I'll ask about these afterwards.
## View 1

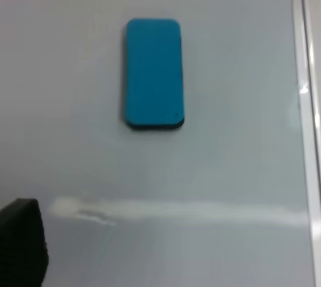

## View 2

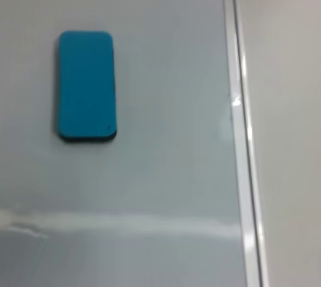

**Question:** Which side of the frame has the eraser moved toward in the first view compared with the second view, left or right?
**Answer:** right

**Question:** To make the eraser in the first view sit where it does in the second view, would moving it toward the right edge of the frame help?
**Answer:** no

